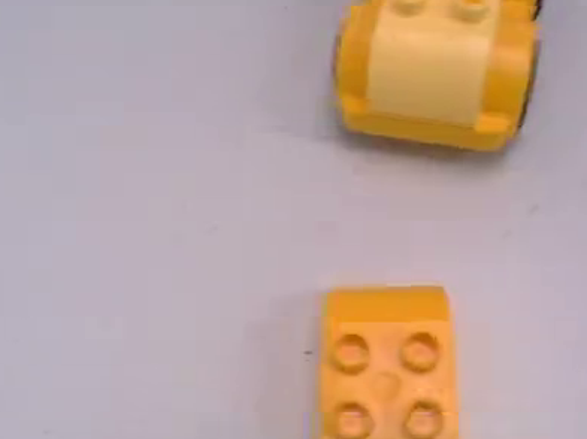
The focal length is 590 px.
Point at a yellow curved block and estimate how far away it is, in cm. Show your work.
Position in the image: (436, 51)
Opposite edges: (351, 9), (536, 36)
Span in pixels = √((536 - 351)² + (36 - 9)²) = 187 px
Physical span ≈ 5.3 cm
Depth = focal length × physical span / span in pixels = 590 × 5.3 / 187 = 16.7 cm
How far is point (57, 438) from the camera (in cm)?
15.7
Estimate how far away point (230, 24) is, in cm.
21.4
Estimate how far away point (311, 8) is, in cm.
21.4
